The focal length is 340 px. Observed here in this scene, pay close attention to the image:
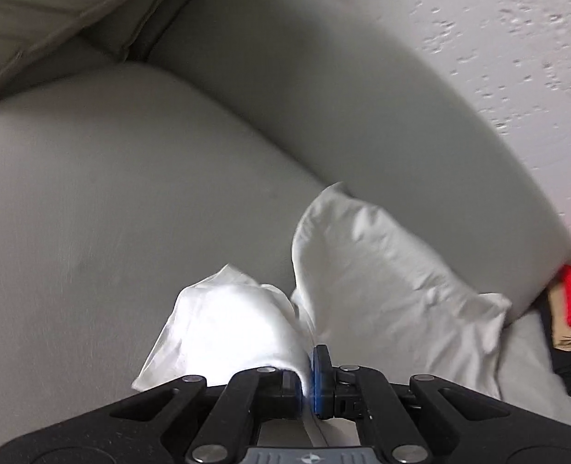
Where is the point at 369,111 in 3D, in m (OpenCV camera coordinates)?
(0.132, -0.199, 0.524)

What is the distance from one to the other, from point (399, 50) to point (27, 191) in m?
0.563

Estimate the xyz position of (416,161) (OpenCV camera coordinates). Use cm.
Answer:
(21.3, -12.1, 52.7)

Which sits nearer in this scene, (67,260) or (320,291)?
(67,260)

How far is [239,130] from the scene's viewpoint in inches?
19.31

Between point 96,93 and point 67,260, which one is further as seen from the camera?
point 96,93

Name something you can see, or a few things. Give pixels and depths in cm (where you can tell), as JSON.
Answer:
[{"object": "plain white garment", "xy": [236, 315]}, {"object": "pale grey sofa", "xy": [102, 201], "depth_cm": 28.2}, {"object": "wall", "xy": [563, 40], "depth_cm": 41.6}]

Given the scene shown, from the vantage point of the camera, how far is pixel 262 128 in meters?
0.553

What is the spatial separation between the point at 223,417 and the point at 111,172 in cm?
30.8

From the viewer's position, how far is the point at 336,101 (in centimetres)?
52.8

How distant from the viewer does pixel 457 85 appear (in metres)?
0.572

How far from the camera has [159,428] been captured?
2.47 inches

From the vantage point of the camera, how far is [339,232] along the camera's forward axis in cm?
45.6

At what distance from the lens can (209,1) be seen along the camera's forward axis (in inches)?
20.57

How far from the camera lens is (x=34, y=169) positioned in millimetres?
258

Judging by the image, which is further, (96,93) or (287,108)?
(287,108)

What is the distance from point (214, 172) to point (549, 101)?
0.635m

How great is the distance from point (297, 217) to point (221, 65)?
12.86 inches
